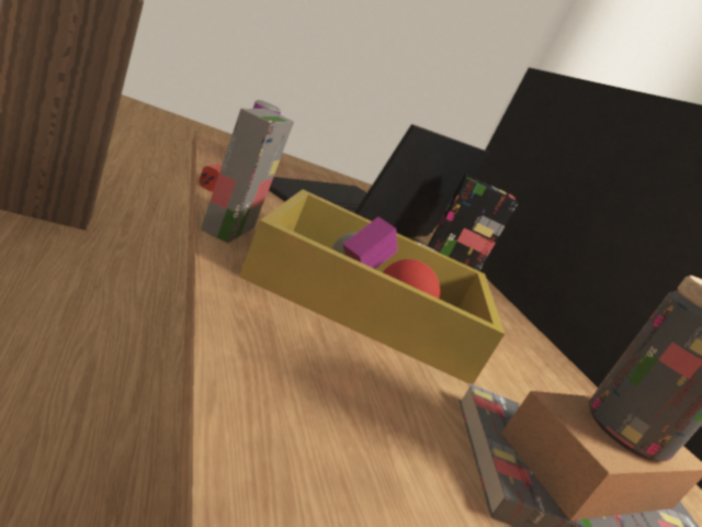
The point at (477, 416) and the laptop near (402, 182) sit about 46.3 centimeters from each other.
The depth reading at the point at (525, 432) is 43.3 centimeters.
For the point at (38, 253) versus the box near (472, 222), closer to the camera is the box near (472, 222).
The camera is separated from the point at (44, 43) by 180.0 centimeters.
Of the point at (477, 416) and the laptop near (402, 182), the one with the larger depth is the laptop near (402, 182).
